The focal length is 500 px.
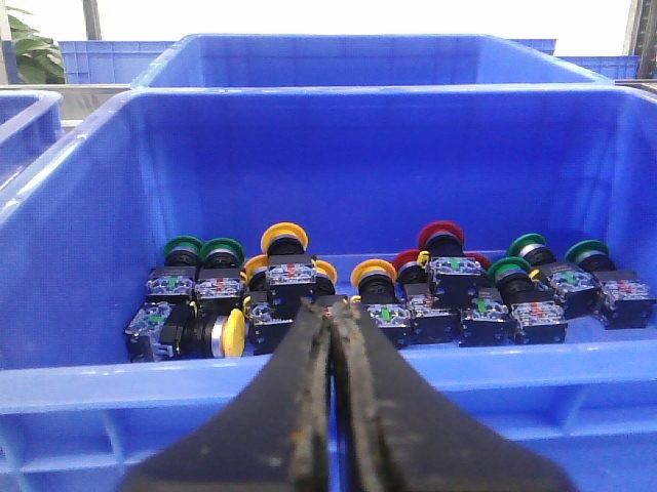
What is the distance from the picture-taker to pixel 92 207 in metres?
0.305

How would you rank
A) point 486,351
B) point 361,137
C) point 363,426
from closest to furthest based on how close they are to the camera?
point 363,426 → point 486,351 → point 361,137

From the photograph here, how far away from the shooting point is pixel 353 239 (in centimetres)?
47.1

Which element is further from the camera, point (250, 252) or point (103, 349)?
point (250, 252)

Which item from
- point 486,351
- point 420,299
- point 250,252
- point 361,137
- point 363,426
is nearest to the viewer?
point 363,426

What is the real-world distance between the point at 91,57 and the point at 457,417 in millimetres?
1496

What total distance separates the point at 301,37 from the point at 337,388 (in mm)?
636

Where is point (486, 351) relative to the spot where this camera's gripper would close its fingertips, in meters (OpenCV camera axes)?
(0.047, 0.005, 0.036)

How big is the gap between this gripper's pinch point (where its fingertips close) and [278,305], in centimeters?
24.6

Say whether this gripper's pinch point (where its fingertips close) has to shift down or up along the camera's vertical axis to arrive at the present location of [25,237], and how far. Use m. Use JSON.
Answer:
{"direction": "up", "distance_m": 0.028}

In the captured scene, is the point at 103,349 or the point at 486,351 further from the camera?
the point at 103,349

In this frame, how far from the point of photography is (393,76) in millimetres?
705

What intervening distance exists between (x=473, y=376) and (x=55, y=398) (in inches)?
4.55

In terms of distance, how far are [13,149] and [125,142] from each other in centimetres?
7.1

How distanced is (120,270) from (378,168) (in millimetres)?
222

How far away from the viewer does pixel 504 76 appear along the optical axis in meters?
0.649

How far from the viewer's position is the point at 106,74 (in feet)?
4.452

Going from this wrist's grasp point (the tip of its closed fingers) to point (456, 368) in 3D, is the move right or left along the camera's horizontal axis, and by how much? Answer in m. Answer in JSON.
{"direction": "right", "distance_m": 0.037}

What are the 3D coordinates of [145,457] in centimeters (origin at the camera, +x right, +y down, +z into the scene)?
(-5.8, 7.3, 16.0)

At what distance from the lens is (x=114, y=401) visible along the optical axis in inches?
5.41

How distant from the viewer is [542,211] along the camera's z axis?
474 millimetres

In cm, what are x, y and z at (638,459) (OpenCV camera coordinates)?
(11.4, 8.7, 18.9)

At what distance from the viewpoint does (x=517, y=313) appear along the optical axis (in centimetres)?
37.5

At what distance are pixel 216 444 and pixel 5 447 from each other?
12.7 centimetres

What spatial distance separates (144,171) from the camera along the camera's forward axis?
15.85 inches

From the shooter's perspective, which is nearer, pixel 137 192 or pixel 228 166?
pixel 137 192

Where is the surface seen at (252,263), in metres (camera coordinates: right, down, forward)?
(-0.063, 0.032, 0.413)
